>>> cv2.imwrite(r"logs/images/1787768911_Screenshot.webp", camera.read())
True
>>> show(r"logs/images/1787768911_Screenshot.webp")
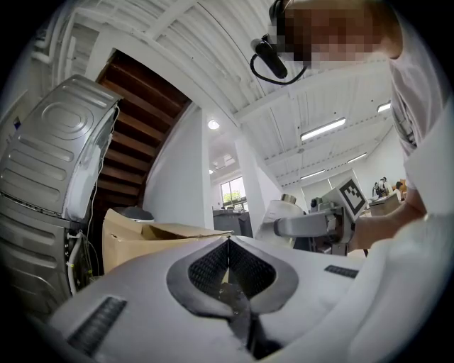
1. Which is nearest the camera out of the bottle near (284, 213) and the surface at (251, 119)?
bottle near (284, 213)
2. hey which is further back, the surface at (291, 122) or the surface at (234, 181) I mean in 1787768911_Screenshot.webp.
surface at (234, 181)
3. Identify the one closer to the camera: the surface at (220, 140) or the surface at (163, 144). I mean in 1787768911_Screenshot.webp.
surface at (163, 144)
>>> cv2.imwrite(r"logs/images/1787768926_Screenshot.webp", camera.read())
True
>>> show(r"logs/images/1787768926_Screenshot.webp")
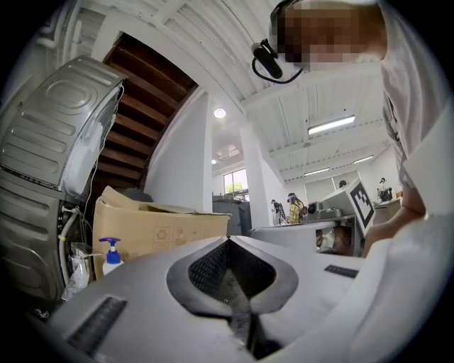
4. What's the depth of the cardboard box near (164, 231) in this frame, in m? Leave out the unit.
0.28
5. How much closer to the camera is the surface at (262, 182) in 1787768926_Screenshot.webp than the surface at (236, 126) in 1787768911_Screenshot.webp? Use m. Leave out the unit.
0.31
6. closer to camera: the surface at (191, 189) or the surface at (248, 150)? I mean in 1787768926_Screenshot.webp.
surface at (191, 189)
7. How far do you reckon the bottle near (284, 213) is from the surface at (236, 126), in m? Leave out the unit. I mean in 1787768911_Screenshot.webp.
1.90
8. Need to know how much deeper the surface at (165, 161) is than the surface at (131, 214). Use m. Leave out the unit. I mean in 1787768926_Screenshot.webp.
1.26
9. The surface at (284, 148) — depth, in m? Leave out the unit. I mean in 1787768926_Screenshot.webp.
2.94
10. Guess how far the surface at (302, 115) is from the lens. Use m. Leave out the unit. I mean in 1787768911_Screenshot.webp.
1.83
